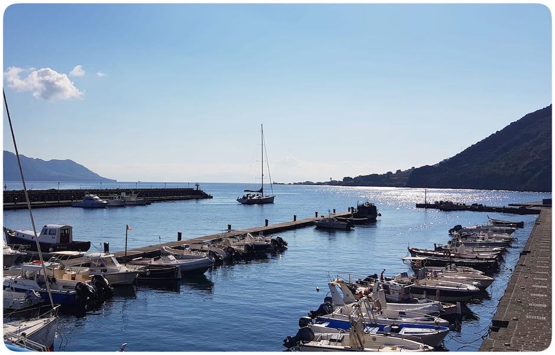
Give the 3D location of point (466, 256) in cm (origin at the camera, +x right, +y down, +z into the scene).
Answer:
(1776, 743, 4406)

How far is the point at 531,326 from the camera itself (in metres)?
20.4

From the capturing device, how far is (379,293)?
24312 mm

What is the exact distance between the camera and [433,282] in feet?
102

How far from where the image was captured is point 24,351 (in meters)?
11.3

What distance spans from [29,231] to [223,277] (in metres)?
25.2

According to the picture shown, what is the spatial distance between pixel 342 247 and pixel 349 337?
37.5 m

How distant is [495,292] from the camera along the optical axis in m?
33.4

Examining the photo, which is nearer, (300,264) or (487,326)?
(487,326)

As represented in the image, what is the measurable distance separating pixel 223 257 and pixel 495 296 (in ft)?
75.1

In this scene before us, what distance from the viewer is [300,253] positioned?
50094 millimetres

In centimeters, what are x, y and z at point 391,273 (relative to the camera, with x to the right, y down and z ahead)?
(978, 823, 4041)

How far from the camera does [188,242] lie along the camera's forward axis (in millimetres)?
48688

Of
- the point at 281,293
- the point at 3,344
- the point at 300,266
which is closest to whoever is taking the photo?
the point at 3,344

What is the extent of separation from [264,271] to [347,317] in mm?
18319

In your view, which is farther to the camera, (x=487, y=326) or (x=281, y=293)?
(x=281, y=293)

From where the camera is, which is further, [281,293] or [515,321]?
[281,293]

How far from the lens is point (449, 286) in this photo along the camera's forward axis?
30422mm

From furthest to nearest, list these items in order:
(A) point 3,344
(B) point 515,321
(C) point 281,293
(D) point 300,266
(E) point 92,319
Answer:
(D) point 300,266, (C) point 281,293, (E) point 92,319, (B) point 515,321, (A) point 3,344

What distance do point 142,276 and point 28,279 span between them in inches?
319

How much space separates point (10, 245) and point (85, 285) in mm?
22082

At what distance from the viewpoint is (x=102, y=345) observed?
2188cm

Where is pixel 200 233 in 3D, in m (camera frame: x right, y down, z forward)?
(-10.90, 7.85, 66.44)
